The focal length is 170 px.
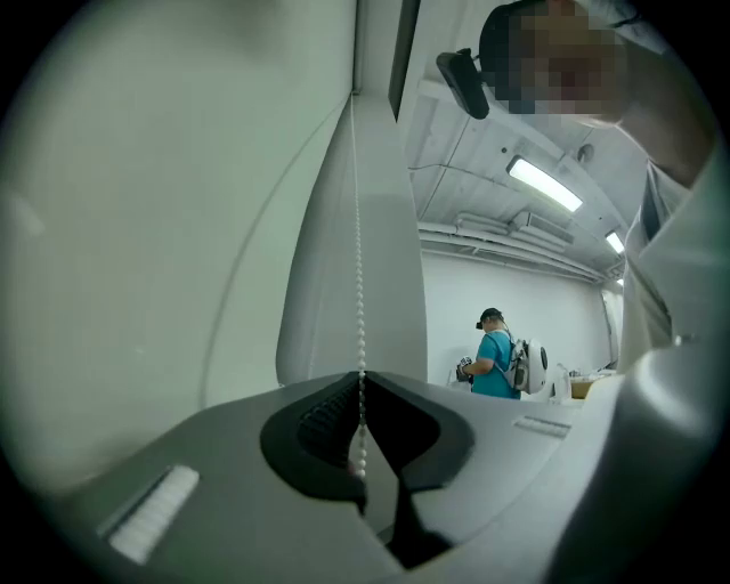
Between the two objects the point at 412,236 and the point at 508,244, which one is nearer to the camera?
the point at 412,236

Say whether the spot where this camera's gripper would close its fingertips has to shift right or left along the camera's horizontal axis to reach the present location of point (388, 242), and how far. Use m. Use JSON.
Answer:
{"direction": "right", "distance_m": 0.039}

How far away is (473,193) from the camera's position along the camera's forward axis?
1.571 metres

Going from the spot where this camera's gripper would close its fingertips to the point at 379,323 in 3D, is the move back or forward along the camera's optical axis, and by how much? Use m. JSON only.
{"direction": "forward", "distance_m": 0.136}

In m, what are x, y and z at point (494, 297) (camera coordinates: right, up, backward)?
(1.833, -0.093, -2.036)

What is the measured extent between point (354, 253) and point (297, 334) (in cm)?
15.5

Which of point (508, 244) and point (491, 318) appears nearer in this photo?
point (491, 318)

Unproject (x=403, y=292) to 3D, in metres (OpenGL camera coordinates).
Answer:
(0.064, -0.003, -0.263)

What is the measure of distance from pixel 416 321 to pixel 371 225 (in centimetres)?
18.6

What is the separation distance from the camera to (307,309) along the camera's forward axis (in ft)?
0.811

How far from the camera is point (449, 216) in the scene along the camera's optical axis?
1959mm

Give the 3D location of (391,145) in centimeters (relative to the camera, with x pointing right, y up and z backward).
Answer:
(8.8, 42.7, -41.4)

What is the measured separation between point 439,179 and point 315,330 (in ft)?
6.356

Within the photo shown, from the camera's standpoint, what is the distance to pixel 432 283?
2.036 m

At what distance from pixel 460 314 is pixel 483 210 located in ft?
4.373

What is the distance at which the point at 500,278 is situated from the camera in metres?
2.126

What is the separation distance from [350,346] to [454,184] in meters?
2.019

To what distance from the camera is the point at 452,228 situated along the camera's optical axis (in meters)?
1.704

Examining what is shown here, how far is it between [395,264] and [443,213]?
212.7 centimetres

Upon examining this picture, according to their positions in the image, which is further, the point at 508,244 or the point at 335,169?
the point at 508,244

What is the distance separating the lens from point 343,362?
22.5 centimetres

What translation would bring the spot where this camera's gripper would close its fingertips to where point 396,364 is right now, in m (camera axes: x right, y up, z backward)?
(0.040, -0.050, -0.117)

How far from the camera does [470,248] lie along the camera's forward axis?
80.68 inches

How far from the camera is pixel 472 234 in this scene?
1.746 m

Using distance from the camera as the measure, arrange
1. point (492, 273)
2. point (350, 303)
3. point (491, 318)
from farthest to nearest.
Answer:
point (492, 273), point (491, 318), point (350, 303)

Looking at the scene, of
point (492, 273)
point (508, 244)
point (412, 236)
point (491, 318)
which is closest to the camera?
point (412, 236)

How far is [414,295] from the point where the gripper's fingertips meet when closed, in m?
0.175
